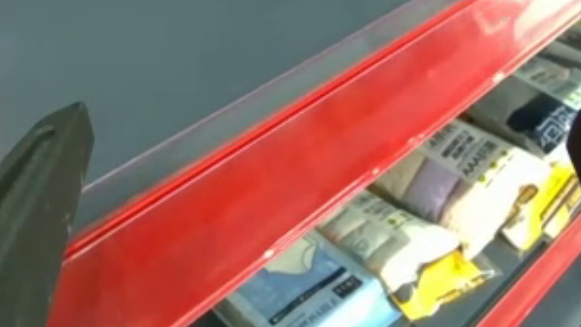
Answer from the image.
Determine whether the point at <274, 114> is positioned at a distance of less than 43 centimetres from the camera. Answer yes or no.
Yes.
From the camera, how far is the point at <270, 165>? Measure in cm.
I'd say 19.2 centimetres.
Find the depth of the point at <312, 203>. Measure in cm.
Roughly 20.6 centimetres.
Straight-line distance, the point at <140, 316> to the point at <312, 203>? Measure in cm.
Around 6.6 centimetres, point to point.
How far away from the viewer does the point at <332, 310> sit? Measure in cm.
I'd say 55.8 centimetres.
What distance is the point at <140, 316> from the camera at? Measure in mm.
That's 173 millimetres.
